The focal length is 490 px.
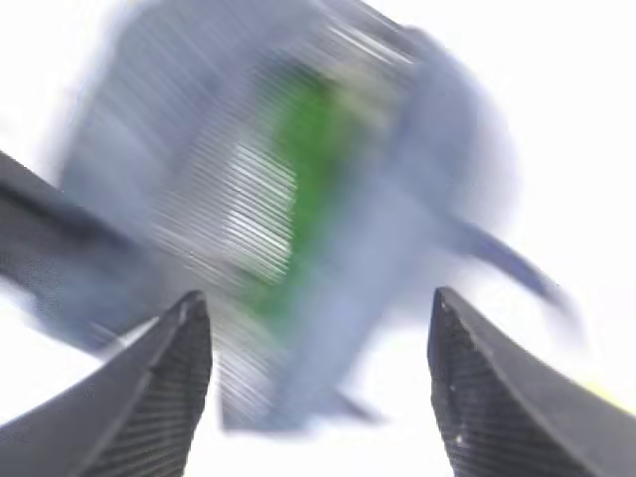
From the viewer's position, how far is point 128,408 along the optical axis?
0.244ft

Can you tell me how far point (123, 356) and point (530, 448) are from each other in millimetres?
68

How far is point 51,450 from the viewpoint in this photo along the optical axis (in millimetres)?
61

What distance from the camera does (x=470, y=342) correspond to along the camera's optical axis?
9.3cm

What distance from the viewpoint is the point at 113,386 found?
0.079 meters

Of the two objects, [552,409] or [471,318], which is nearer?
[552,409]

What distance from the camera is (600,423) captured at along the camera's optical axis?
0.067 meters

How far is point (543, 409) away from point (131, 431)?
6.1 centimetres

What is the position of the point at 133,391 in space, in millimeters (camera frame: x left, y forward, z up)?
(30, 78, -27)

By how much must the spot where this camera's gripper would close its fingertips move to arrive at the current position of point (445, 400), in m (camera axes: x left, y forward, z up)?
(-0.029, -0.013, -0.014)

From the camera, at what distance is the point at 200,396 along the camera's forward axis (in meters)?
0.112

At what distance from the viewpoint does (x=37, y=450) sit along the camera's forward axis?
0.061 m

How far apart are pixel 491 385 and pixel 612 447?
2.4 centimetres

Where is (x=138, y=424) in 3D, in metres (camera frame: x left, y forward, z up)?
(0.029, 0.078, -0.032)

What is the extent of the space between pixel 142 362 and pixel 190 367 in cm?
1.9

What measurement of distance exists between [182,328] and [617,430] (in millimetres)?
76

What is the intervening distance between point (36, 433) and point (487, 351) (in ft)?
0.238

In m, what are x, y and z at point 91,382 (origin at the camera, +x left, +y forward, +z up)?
(0.038, 0.081, -0.027)

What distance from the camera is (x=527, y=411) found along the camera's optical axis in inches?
2.78

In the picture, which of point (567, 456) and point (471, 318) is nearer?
point (567, 456)

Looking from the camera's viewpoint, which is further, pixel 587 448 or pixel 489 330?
pixel 489 330

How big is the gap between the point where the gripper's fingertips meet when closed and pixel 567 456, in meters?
0.070

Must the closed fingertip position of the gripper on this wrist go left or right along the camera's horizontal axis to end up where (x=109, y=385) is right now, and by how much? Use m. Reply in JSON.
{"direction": "left", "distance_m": 0.033}

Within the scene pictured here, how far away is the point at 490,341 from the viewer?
0.303 ft
